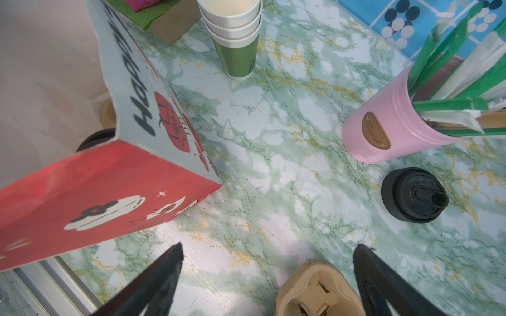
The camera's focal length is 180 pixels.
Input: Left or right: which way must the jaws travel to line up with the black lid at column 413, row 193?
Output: Right.
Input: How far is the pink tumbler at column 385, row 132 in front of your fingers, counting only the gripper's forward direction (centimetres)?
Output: 17.3 cm.
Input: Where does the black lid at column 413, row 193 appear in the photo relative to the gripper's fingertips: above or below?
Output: Above.
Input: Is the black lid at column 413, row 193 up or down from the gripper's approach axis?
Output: Down.
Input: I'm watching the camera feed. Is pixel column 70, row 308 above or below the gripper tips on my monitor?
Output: Below.
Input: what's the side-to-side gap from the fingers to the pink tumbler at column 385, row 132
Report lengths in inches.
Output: 6.7 in right.
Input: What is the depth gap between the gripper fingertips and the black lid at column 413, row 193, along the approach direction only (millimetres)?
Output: 182 mm.
